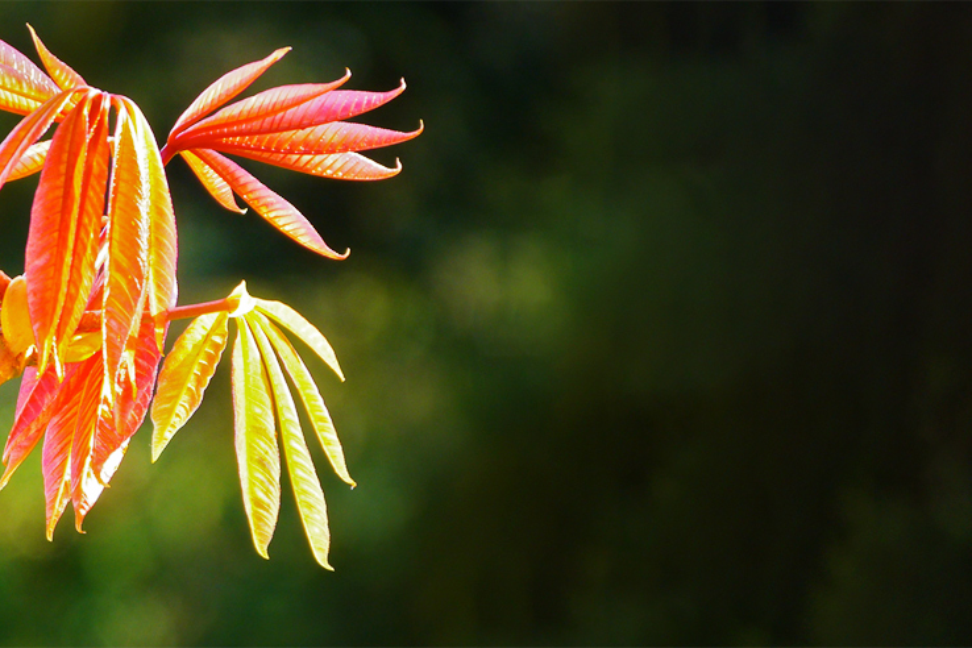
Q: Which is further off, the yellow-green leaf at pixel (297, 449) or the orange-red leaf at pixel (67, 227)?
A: The yellow-green leaf.
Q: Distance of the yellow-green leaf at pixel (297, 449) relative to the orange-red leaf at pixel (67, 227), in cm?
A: Approximately 9.4 centimeters.
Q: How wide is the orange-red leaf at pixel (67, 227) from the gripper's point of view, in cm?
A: Approximately 1.3 centimeters.
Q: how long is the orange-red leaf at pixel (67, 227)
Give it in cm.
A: Approximately 5.2 centimeters.
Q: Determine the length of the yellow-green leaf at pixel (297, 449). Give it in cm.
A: Approximately 5.7 centimeters.
